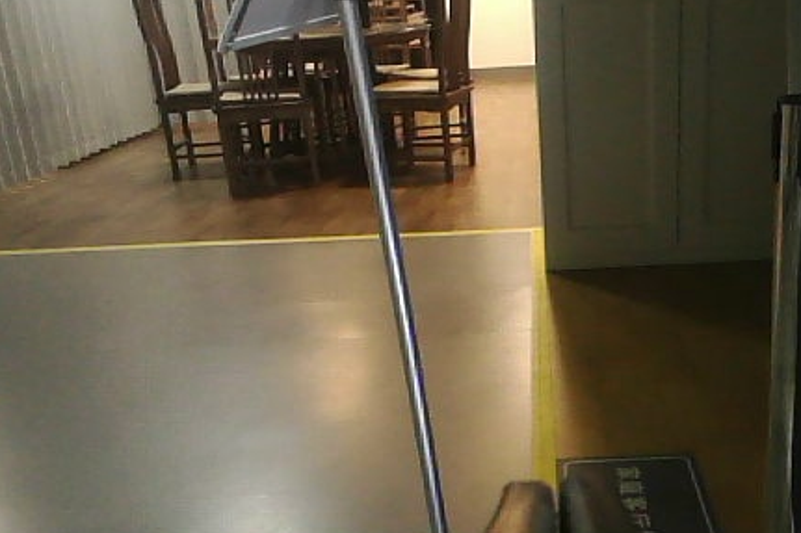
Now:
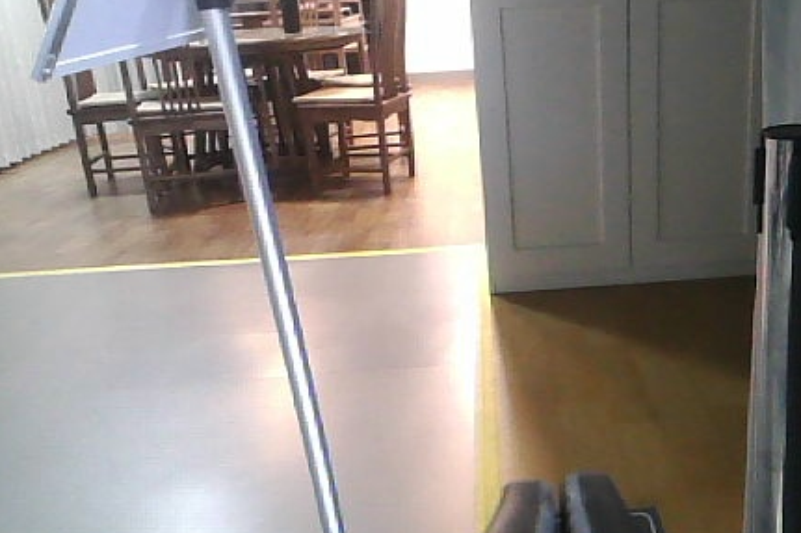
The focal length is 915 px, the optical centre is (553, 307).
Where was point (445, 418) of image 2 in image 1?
[504, 376]
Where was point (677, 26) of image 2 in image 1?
[726, 22]
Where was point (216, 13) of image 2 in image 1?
[348, 3]
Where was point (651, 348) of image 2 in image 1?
[694, 319]
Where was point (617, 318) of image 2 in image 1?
[664, 293]
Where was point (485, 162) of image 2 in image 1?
[544, 147]
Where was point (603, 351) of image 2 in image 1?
[649, 322]
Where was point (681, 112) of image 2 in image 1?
[728, 102]
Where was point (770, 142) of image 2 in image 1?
[785, 107]
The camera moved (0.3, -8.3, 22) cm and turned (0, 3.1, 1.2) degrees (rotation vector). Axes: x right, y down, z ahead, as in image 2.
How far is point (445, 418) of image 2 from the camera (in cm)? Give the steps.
In image 1: (504, 376)
Lens distortion: small
Corrected for the turn = (504, 376) rotated by (0, -3.1, -1.2) degrees = (456, 378)
Shift in y = 378 - 418 = -40 px
Pixels from centre = 378 - 307 = 71 px
Depth = (focal length * move down - pixels from centre * move ahead) / shift = (915 * (-8.3) - 71 * 22) / (-40) = (-7594.5 - 1562) / (-40) = -9156.5 / (-40) = 228.9 cm
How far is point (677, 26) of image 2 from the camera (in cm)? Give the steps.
In image 1: (726, 22)
Lens distortion: small
Corrected for the turn = (726, 22) rotated by (0, -3.1, -1.2) degrees = (669, 21)
Shift in x = 669 - 677 = -8 px, too small to triangulate
Estimated depth: about 279.0 cm
